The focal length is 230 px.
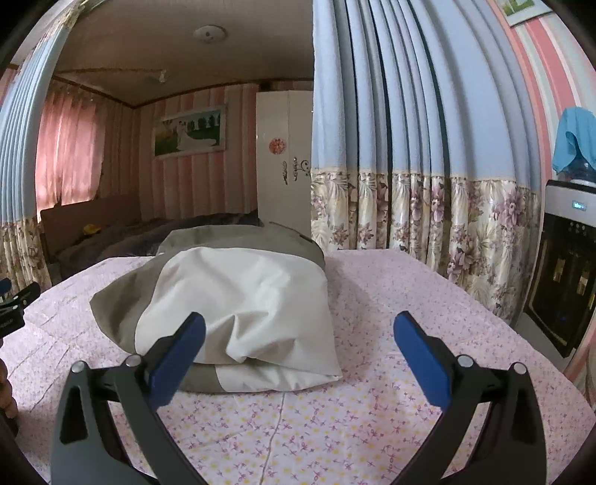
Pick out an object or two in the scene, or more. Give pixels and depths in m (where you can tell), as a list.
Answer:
- pink flowered cloth (391, 410): 0.149 m
- water dispenser (566, 261)

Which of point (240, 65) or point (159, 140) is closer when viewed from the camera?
point (240, 65)

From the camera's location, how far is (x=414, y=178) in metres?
0.607

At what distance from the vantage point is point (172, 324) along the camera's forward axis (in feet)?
0.584

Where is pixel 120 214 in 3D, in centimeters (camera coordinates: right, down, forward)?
(-275.0, -47.9, 271.9)

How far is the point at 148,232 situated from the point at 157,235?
0.934ft

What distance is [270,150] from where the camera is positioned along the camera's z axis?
259.6cm

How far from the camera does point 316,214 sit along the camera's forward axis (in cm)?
72.3

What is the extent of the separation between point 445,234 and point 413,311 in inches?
18.15

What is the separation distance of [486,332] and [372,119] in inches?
23.45

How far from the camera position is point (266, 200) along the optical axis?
274.0 cm

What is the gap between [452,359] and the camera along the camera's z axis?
6.4 cm

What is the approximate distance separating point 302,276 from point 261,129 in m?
2.756

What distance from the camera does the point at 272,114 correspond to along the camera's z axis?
249.3 cm

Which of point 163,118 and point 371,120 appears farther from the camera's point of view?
point 163,118

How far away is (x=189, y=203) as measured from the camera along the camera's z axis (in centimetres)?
328.1

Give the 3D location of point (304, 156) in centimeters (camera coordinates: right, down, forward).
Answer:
(6.5, -107.3, 261.6)

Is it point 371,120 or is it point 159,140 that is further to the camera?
point 159,140
